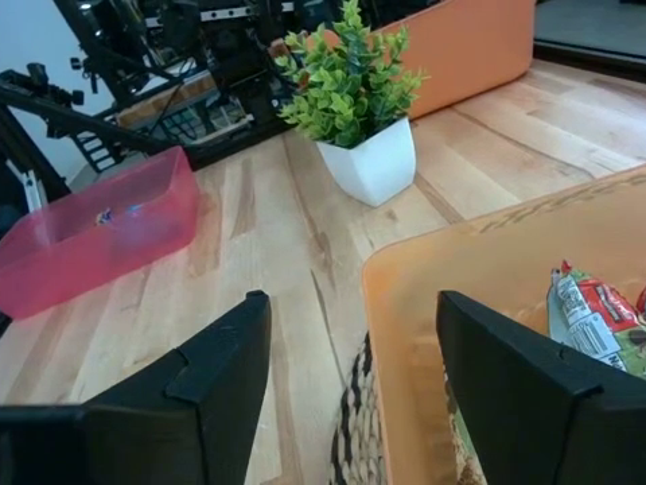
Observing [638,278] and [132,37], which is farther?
[132,37]

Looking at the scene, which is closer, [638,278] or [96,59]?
[638,278]

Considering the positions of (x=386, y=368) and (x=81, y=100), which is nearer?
(x=386, y=368)

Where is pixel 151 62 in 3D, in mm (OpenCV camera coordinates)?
(-847, -887, 2137)

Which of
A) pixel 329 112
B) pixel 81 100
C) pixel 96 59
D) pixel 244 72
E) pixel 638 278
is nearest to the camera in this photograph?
pixel 638 278

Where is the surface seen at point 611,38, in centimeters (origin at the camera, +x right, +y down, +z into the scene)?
(177.1, -125.0, 264.5)

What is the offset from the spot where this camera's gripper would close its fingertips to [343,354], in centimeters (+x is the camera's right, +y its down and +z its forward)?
(0.3, 5.5, 17.4)

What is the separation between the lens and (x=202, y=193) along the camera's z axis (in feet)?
2.044

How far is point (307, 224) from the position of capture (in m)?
0.438

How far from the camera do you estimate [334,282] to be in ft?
1.139

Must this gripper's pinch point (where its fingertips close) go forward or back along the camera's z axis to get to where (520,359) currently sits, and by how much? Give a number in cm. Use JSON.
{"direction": "back", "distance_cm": 3.9}

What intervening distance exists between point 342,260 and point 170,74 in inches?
70.19

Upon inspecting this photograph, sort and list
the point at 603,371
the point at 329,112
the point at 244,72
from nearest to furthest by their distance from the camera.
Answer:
the point at 603,371 < the point at 329,112 < the point at 244,72

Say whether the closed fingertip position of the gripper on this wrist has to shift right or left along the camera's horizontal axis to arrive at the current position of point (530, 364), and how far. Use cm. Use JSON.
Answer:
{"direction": "right", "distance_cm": 2.2}

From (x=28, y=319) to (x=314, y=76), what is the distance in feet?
1.398

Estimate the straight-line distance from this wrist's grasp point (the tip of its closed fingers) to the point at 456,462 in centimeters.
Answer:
13.2

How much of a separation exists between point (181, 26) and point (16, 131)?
35.7 cm

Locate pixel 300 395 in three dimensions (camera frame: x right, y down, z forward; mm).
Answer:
(-14, 94, 269)

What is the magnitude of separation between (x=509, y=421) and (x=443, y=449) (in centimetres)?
15.0

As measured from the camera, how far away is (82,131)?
0.696m

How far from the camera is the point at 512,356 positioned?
0.240 ft

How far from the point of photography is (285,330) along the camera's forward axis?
1.058 feet

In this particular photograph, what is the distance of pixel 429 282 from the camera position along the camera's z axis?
9.43 inches

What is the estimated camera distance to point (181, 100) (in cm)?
161.9

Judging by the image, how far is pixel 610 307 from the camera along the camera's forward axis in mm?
201

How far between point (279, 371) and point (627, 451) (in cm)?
25.8

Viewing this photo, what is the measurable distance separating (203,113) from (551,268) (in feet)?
4.951
